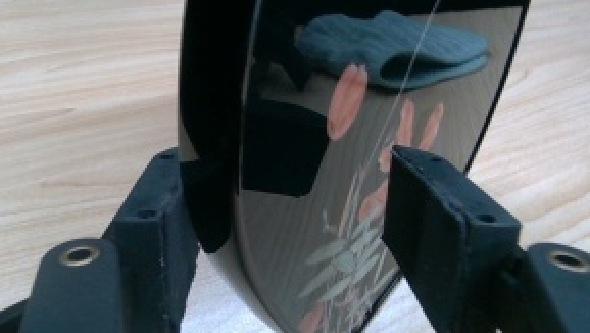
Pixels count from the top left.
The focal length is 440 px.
Operator: Need depth of the plate at (x=350, y=115) from the camera.
A: 17.8 cm B: 33.6 cm C: 9.5 cm
Robot: C
Operator: Tell which is farther away: the point at (x=507, y=176) or the point at (x=346, y=313).
A: the point at (x=507, y=176) B: the point at (x=346, y=313)
Robot: A
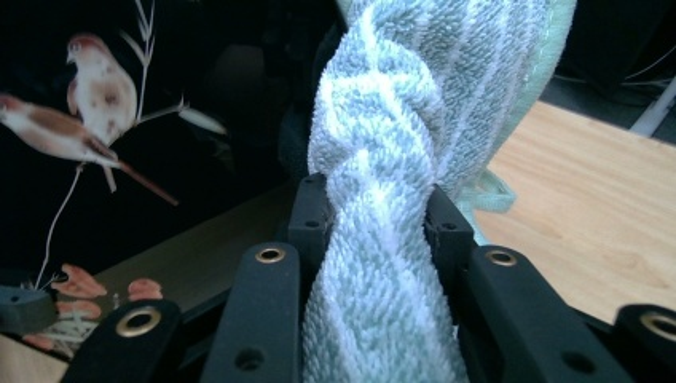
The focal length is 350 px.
Operator: Need depth of the twisted towel at (x=375, y=198) from the camera.
A: 3.6 cm B: 8.0 cm C: 5.4 cm D: 2.5 cm
Robot: B
Operator: Tell which is farther away: the point at (x=27, y=291) or the point at (x=627, y=193).
A: the point at (x=27, y=291) B: the point at (x=627, y=193)
Robot: B
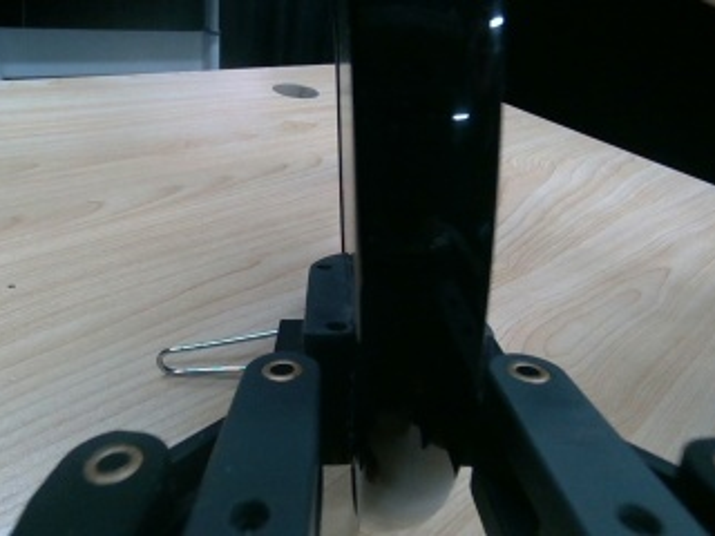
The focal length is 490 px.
Operator: Need depth of the bench at (x=79, y=224) from the camera.
A: 15.8 cm B: 25.1 cm C: 39.9 cm D: 10.0 cm
Robot: B
Operator: Tell which is farther away: the point at (x=334, y=336) or the tray at (x=421, y=224).
A: the point at (x=334, y=336) B: the tray at (x=421, y=224)
Robot: A
